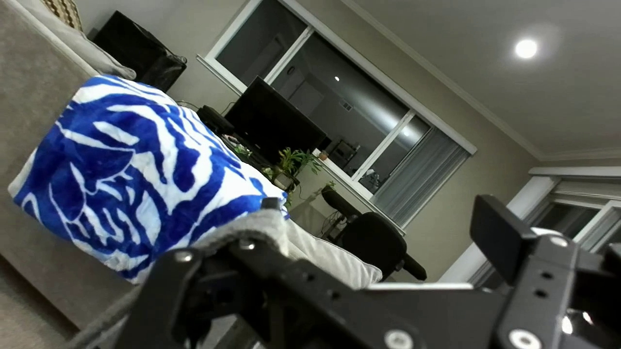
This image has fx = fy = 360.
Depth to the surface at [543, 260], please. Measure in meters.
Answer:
0.10 meters.
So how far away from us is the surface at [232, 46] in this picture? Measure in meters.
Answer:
4.17 meters.
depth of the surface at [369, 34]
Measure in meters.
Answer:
4.04 meters.
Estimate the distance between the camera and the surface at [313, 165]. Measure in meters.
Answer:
3.73 meters.
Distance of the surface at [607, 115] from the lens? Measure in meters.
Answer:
2.62 meters.
